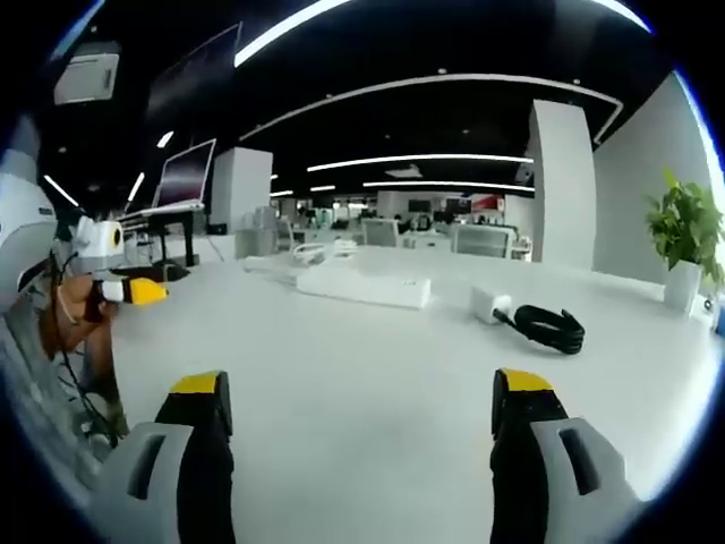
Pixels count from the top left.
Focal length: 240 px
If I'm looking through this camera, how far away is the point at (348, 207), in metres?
roughly 5.113 metres
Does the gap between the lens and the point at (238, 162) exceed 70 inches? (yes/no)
yes
